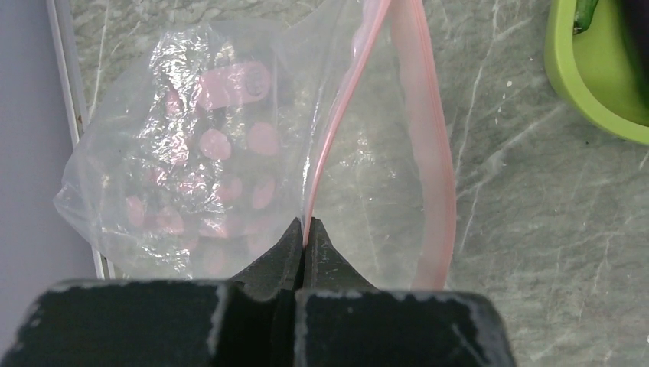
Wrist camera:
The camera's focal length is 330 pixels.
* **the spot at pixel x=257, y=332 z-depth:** 49 mm.
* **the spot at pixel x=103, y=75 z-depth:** 334 mm.
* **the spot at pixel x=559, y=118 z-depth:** 250 mm.
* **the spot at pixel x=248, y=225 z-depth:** 320 mm.
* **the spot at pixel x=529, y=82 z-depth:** 252 mm.
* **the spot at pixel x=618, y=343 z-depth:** 262 mm.
